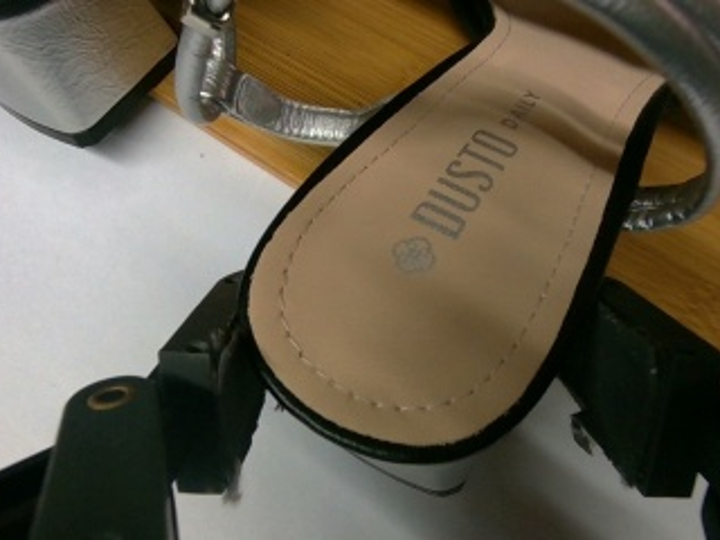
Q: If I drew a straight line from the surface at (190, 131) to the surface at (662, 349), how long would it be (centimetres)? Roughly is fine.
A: approximately 15 centimetres
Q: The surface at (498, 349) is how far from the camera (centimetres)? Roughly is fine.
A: approximately 7 centimetres
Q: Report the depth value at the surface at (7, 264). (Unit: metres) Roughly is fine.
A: approximately 0.15 metres
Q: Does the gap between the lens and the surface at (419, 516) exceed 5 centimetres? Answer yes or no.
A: yes
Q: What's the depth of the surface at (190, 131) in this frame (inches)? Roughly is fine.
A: approximately 7 inches
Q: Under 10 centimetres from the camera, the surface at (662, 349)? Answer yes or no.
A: yes
